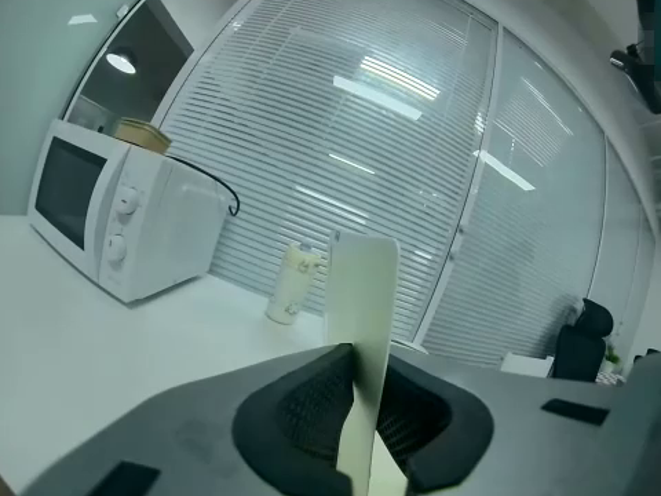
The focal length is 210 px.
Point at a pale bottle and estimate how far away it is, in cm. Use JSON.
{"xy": [295, 284], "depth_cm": 45.2}
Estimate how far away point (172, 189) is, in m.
0.271
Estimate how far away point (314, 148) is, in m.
0.593
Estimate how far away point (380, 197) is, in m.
0.628
